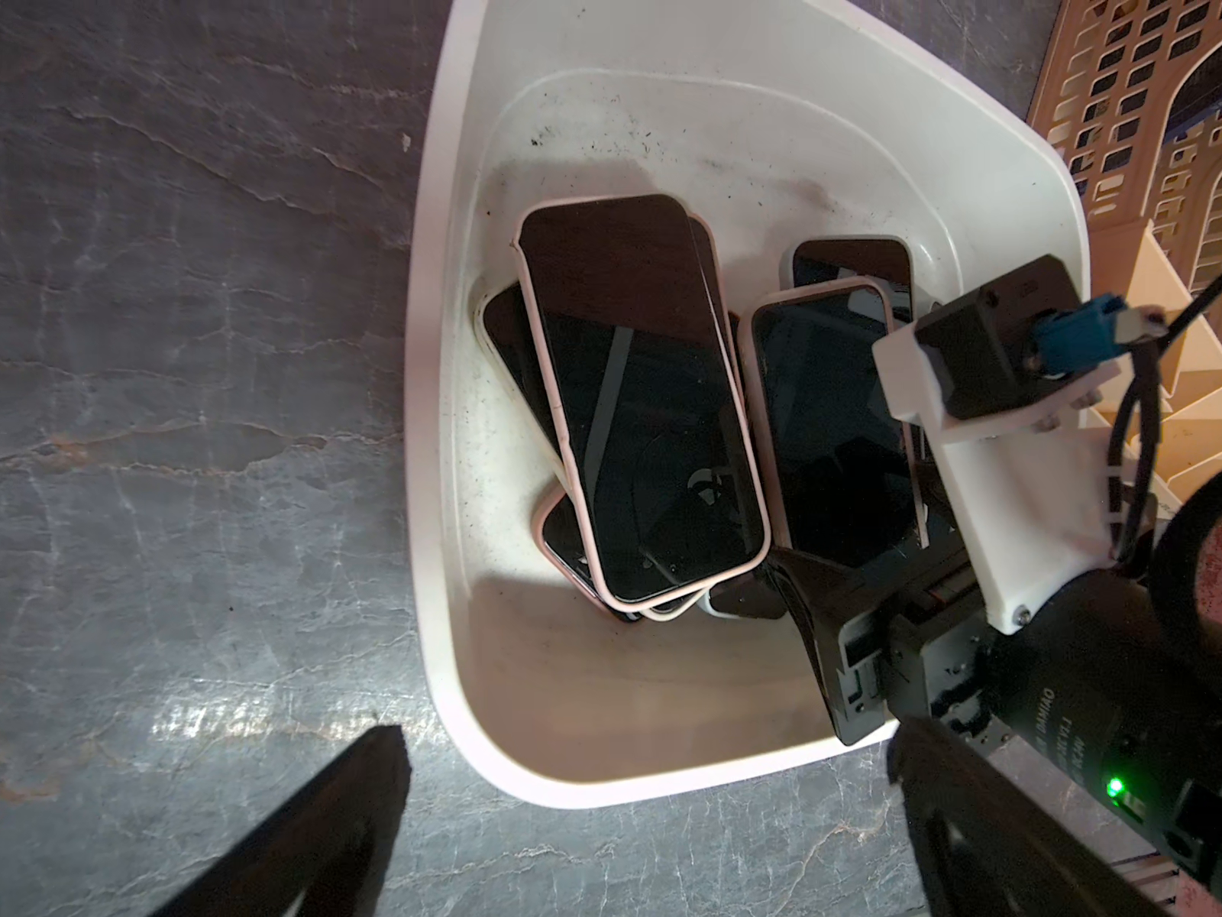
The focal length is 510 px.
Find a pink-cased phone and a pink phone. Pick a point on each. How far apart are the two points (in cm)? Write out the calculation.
Pink-cased phone: at (702, 584), depth ≈ 20.1 cm
Pink phone: at (625, 316), depth ≈ 20.2 cm
Difference across the image ≈ 10.3 cm
Depth difference = 20.2 − 20.1 = 0.1 cm
Total distance = √(difference across the image² + depth difference²) = √(10.3² + 0.1²) = 10.3 cm
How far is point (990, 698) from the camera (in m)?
0.172
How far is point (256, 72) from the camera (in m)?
0.181
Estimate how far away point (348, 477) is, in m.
0.199
